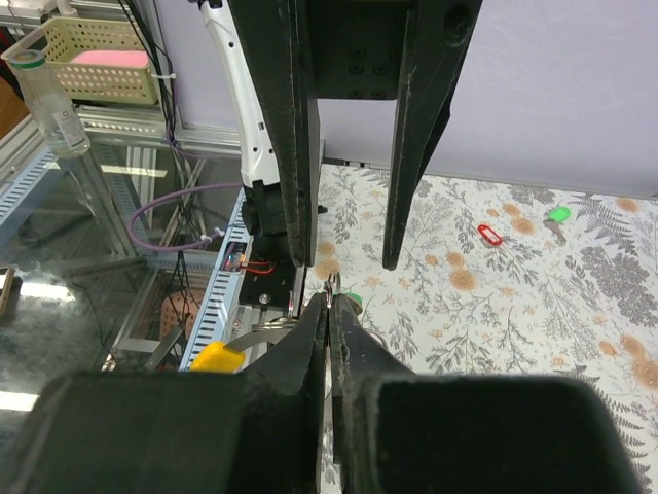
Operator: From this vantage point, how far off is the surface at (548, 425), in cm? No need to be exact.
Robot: The distance between the lens and the surface at (548, 425) is 3 centimeters.
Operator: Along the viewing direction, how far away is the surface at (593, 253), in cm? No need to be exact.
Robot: The z-distance from the camera to the surface at (593, 253) is 66 centimeters.
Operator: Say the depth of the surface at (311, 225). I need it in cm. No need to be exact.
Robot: The camera sees the surface at (311, 225) at a depth of 14 centimeters.
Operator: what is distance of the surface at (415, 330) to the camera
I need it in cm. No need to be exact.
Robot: Along the camera's viewing axis, the surface at (415, 330) is 54 centimeters out.
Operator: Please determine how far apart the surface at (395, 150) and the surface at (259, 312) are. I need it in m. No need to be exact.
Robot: As the crow flies, the surface at (395, 150) to the surface at (259, 312) is 0.44 meters.
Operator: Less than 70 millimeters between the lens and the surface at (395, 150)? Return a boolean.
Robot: false
